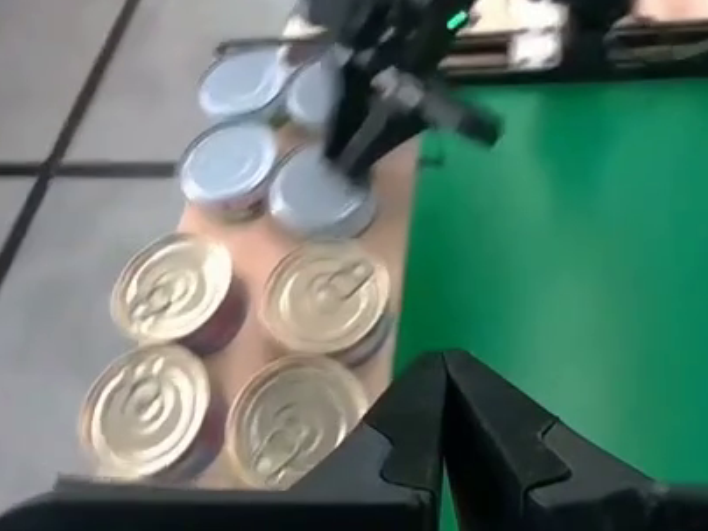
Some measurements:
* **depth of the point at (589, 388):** 19.3 inches
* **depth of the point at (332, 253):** 15.6 inches
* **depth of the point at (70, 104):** 84.5 inches
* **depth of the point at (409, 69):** 14.2 inches
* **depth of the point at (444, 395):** 3.2 inches
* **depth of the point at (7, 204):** 76.6 inches
